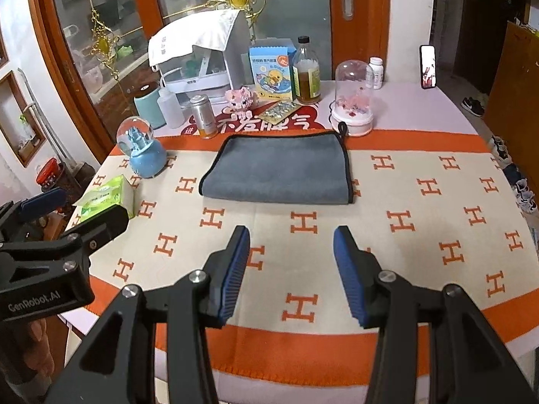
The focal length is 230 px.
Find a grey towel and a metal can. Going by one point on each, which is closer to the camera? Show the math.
Grey towel: at (302, 168), depth ≈ 47.1 cm
Metal can: at (199, 103), depth ≈ 52.9 cm
Comparison: 47.1 < 52.9
Closer to the camera: grey towel
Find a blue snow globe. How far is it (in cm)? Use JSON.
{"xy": [136, 139], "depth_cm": 46.6}
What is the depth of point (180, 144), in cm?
59.5
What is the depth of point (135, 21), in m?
0.670
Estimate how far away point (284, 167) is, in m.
0.481
